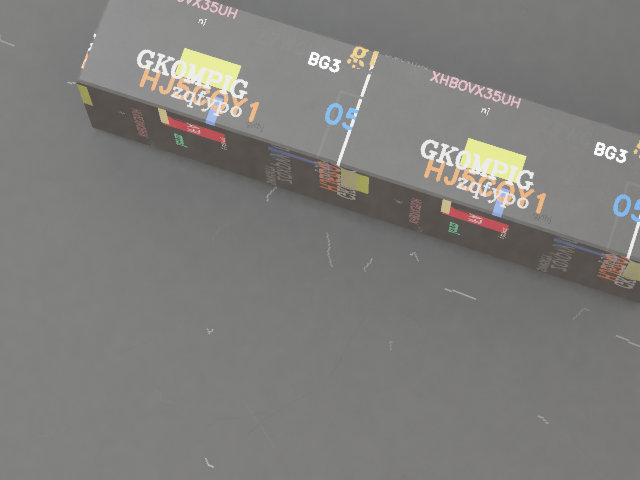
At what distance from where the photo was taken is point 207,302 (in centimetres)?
67.4

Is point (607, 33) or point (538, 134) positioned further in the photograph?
point (607, 33)

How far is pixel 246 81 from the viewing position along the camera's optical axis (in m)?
0.643

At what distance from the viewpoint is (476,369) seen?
668 mm

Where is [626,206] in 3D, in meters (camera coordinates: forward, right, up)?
(0.632, 0.091, 0.010)

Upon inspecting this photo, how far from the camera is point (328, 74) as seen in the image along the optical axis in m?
0.643

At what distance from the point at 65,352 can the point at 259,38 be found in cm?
11.7

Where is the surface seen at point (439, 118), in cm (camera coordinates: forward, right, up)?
(64.0, 3.6, 3.6)

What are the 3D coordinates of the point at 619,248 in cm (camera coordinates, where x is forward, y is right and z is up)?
(62.9, 8.8, -0.3)

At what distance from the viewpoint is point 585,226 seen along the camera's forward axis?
631 mm

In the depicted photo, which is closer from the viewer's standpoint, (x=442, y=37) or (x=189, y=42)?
(x=189, y=42)

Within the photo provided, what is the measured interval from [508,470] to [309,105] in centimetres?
12.9

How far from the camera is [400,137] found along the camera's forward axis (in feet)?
2.094

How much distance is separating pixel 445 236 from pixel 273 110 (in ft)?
0.239

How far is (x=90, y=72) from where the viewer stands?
64.4 centimetres

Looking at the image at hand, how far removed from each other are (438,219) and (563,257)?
0.131 ft

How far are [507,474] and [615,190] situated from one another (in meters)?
0.096

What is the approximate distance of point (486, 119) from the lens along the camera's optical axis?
2.098 ft

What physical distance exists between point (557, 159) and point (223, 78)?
103 mm

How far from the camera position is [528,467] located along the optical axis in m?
0.660
